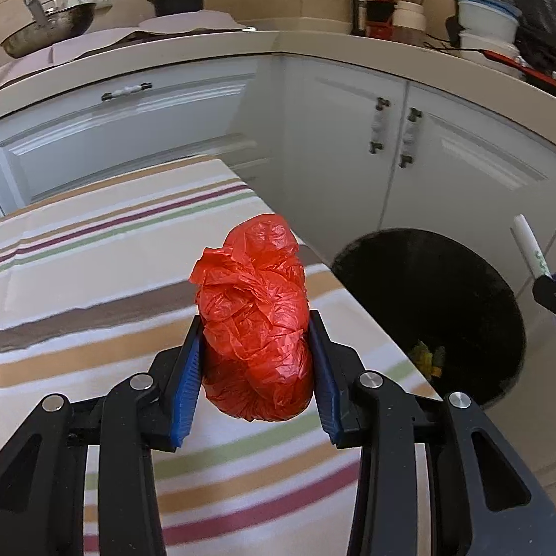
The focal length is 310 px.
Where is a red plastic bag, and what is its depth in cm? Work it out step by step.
Position in the image: (252, 303)
Endpoints: (204, 326), (307, 313)
Apparent size = sqrt((307 - 204)**2 + (326 - 313)**2) = 104 px
Physical size ~ 3.7 cm
Distance from the camera = focal length * physical size / apparent size = 310 * 3.7 / 104 = 11.0 cm
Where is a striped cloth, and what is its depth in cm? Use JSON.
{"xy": [66, 296], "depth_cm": 23.5}
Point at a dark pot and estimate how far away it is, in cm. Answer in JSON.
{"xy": [177, 2], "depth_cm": 68.7}
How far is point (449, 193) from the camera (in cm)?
45.9
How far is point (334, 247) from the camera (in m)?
0.849
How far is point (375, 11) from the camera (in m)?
0.730
